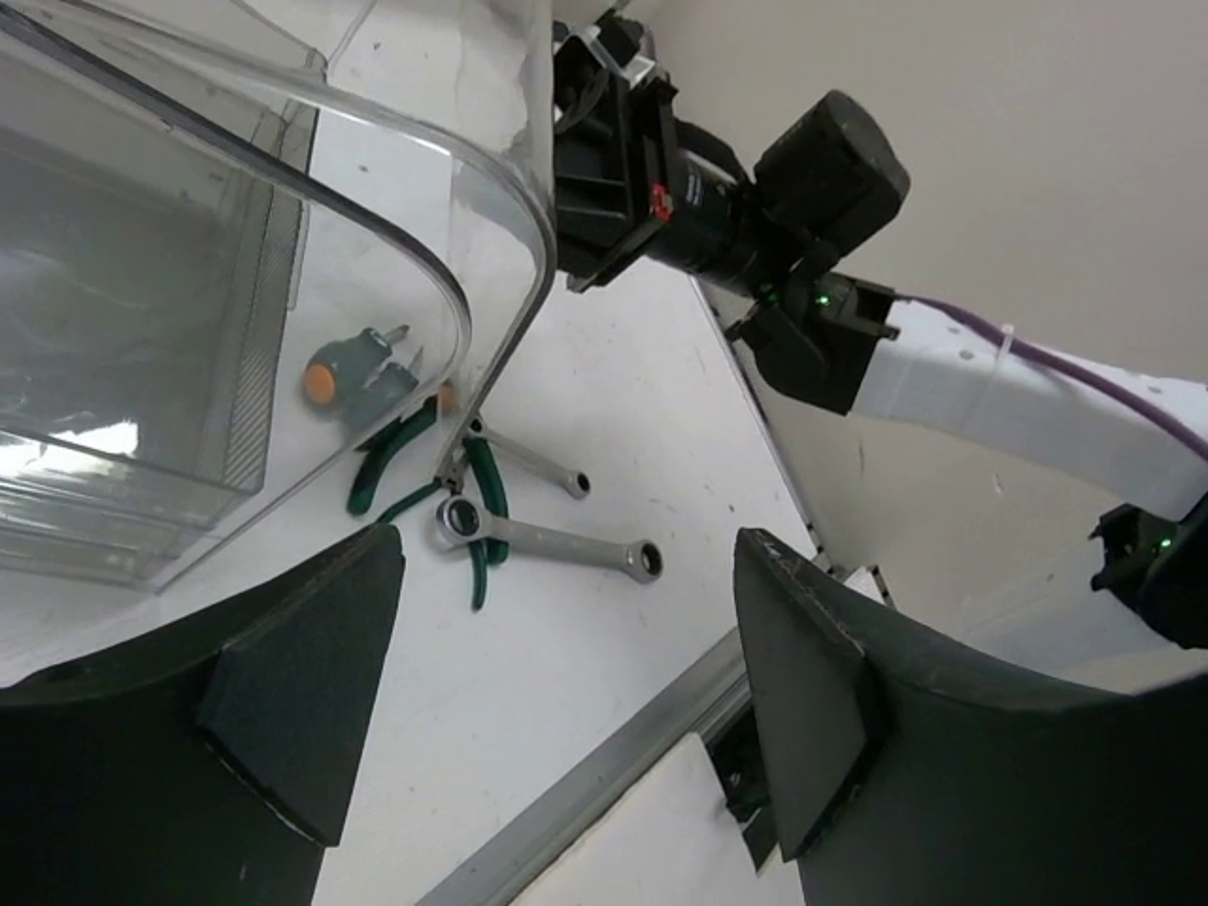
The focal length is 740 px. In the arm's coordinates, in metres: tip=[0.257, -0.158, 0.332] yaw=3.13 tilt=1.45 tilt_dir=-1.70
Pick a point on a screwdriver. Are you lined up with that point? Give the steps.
Screwdriver: at (352, 367)
Going straight down, the gripper lands at: (136, 733)
Offset right in the image ≈ 0.064 m
Offset up in the image ≈ 0.246 m
Image right, in the arm's axes = (cos(yaw), sin(yaw)) = (cos(3.13), sin(3.13)) = (-1.000, 0.012)
Image up, in the arm's axes = (-sin(yaw), cos(yaw)) = (-0.012, -1.000)
Move = offset right × image right + offset up × image up = 0.064 × (-1.000, 0.012) + 0.246 × (-0.012, -1.000) = (-0.067, -0.245) m
New position = tip + move = (0.257, -0.158) + (-0.067, -0.245) = (0.190, -0.403) m
Length of the move = √((-0.067)² + (-0.245)²) = 0.254 m
Lined up (within 0.02 m)? 0.254 ≥ 0.02, so no
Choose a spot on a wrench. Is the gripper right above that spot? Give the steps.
Wrench: at (546, 542)
Going straight down, the gripper lands at: (136, 733)
Offset right in the image ≈ 0.230 m
Offset up in the image ≈ 0.162 m
Image right, in the arm's axes = (cos(yaw), sin(yaw)) = (cos(3.13), sin(3.13)) = (-1.000, 0.012)
Image up, in the arm's axes = (-sin(yaw), cos(yaw)) = (-0.012, -1.000)
Move = offset right × image right + offset up × image up = 0.230 × (-1.000, 0.012) + 0.162 × (-0.012, -1.000) = (-0.232, -0.159) m
New position = tip + move = (0.257, -0.158) + (-0.232, -0.159) = (0.025, -0.317) m
Length of the move = √((-0.232)² + (-0.159)²) = 0.281 m
Lined up (within 0.02 m)? 0.281 ≥ 0.02, so no
